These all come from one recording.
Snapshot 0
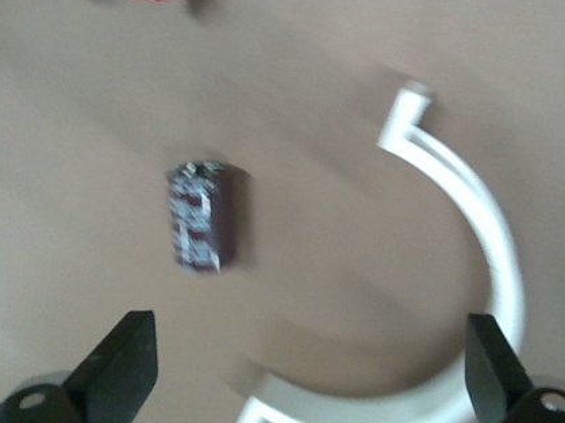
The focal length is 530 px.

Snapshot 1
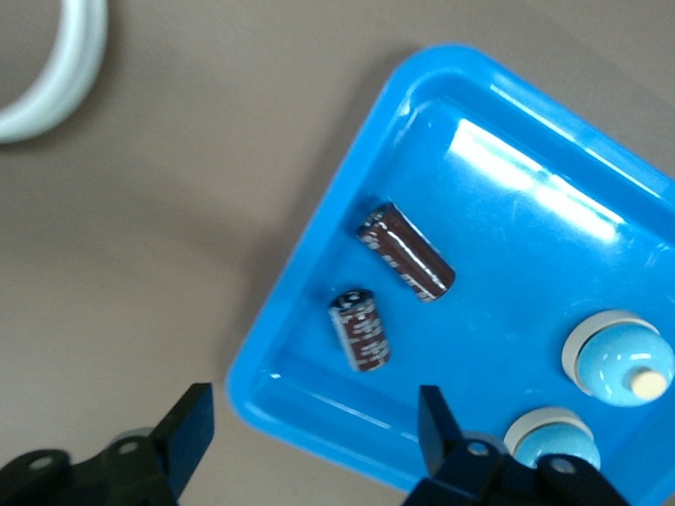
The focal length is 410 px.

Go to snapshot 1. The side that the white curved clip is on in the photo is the left.
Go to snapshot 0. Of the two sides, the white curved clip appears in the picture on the right.
